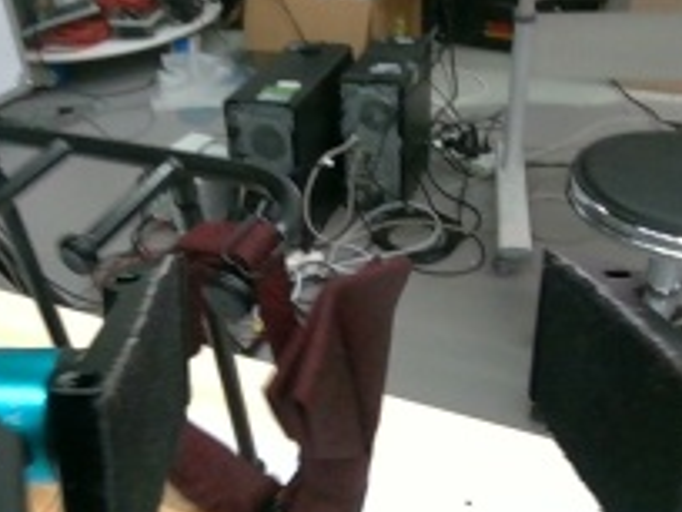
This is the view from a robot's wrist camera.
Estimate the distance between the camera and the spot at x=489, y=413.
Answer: Estimated at 128 cm.
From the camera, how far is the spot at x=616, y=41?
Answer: Close to 166 cm.
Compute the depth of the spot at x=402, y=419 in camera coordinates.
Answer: 40 cm, roughly.
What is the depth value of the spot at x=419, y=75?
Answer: Close to 176 cm.
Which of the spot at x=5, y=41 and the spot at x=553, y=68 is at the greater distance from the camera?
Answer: The farther one is the spot at x=5, y=41.
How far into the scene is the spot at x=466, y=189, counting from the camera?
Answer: Estimated at 191 cm.
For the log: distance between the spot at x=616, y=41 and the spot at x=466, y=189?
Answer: 48 cm or so.
